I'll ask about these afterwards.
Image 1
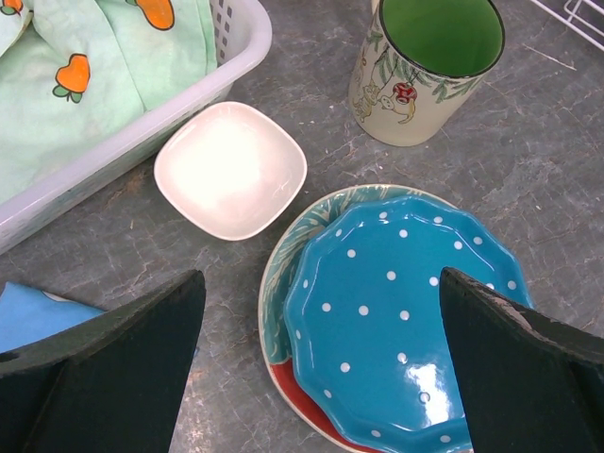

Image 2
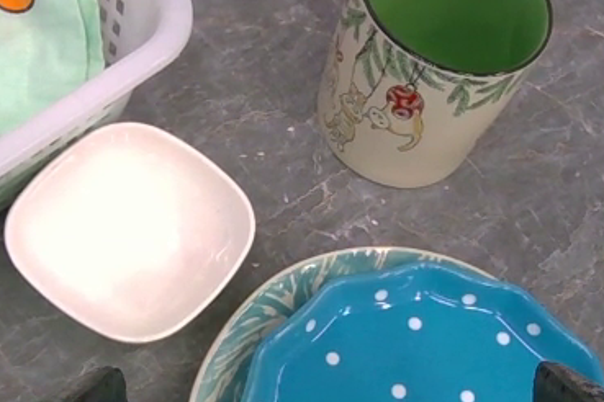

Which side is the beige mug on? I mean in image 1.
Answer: Right.
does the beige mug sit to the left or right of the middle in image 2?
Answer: Right.
